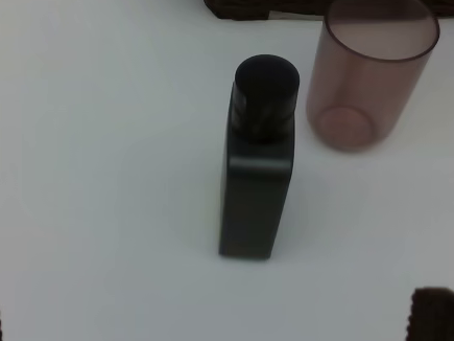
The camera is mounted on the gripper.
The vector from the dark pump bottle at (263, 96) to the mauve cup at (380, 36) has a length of 14.3 centimetres.
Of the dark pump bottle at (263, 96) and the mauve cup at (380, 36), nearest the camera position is the dark pump bottle.
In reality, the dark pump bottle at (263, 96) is 3.4 centimetres wide.
